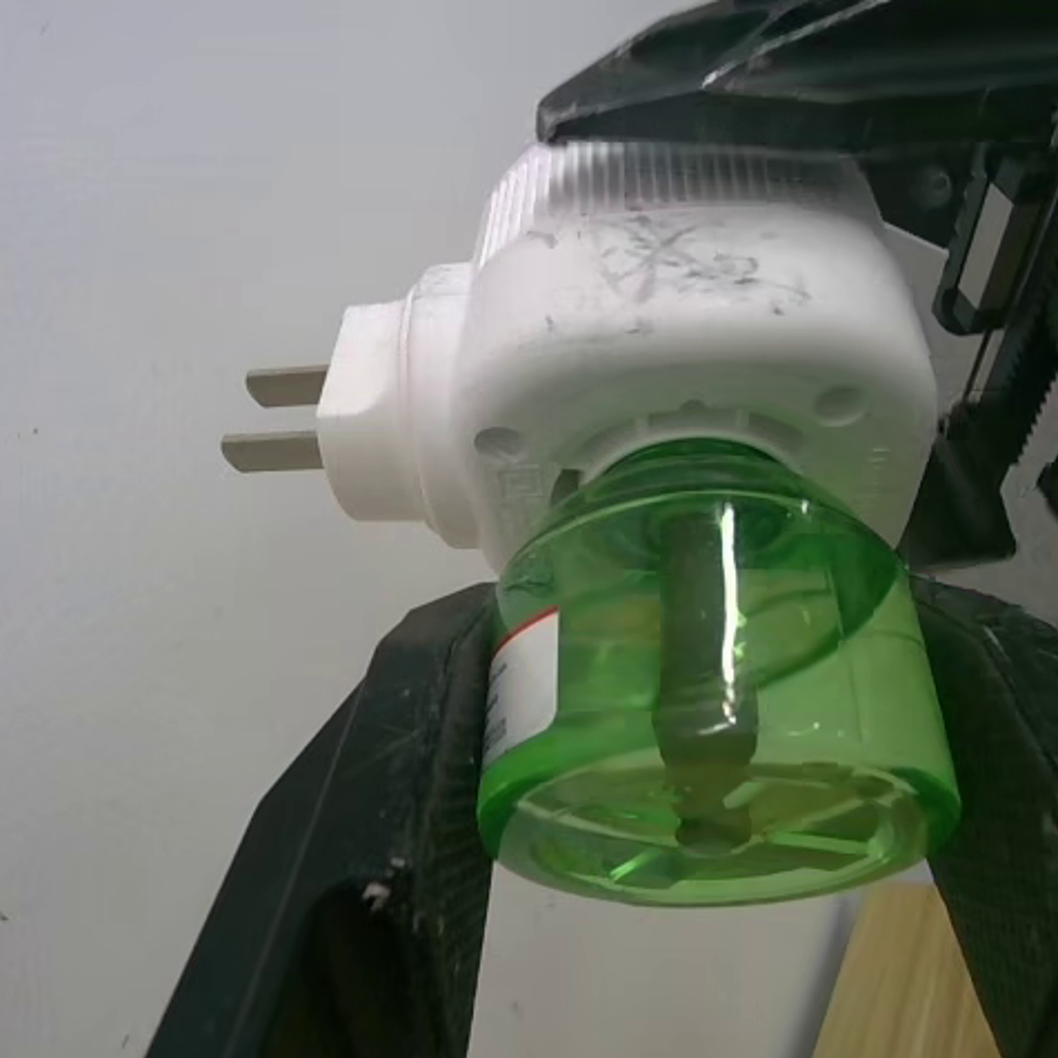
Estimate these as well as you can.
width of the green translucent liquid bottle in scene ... 3.5 centimeters.
